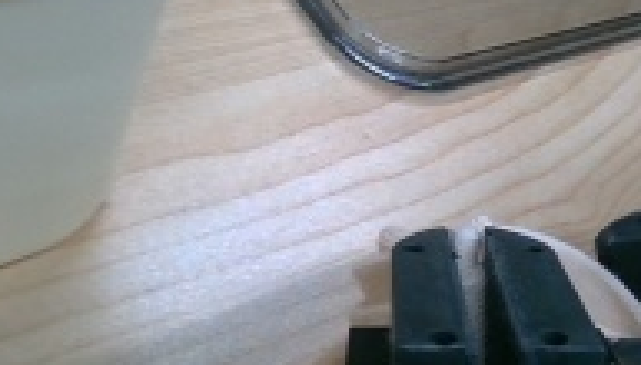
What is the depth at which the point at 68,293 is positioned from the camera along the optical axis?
0.464 ft

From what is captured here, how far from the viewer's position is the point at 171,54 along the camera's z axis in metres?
0.187

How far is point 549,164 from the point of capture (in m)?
0.215

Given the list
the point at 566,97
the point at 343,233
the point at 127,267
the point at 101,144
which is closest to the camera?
the point at 101,144

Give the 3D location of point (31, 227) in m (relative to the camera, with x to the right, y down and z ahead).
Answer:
(-0.050, 0.008, 0.132)

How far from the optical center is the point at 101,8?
0.311 feet

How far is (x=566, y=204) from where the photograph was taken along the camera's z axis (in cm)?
20.7

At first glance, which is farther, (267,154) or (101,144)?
(267,154)

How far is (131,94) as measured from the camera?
12.2 centimetres

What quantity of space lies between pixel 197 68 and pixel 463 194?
76 millimetres

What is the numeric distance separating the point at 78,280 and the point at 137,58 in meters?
0.053

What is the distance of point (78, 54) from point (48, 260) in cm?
5.9

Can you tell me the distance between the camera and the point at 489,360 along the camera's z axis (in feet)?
0.287

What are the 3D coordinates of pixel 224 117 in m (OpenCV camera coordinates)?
(-0.023, -0.015, 0.181)

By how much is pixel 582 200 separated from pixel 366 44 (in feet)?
0.259

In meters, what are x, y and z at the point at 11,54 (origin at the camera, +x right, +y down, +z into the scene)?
(-0.037, -0.015, 0.093)

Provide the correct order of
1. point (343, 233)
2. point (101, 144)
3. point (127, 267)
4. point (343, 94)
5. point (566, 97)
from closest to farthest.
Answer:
point (101, 144)
point (127, 267)
point (343, 233)
point (343, 94)
point (566, 97)

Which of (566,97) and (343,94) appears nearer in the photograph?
(343,94)

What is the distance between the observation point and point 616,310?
15.1 cm

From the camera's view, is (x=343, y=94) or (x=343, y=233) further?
(x=343, y=94)

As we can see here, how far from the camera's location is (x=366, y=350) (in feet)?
0.282
